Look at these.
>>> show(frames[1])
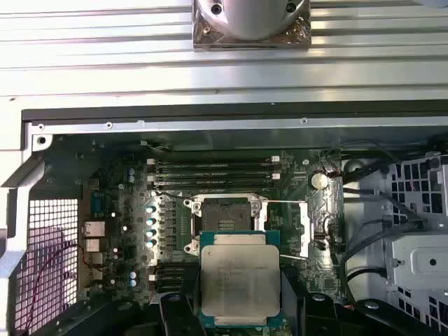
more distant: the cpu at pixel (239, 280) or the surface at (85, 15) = surface at (85, 15)
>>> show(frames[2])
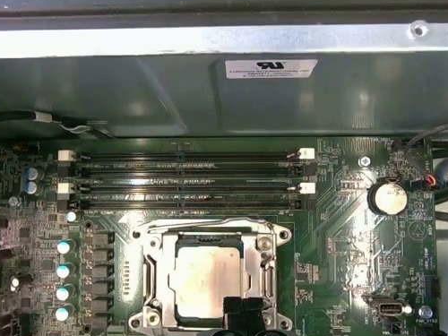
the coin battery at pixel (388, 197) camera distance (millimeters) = 220
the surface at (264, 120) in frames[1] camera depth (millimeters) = 195
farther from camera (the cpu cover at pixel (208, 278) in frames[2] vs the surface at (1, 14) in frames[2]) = cpu cover at pixel (208, 278) in frames[2]
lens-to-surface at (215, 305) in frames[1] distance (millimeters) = 150
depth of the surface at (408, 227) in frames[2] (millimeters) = 224
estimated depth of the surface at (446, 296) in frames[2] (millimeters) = 232
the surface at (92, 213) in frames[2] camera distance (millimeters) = 229
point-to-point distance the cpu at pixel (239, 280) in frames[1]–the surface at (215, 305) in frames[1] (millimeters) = 18
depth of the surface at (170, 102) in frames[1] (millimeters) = 365
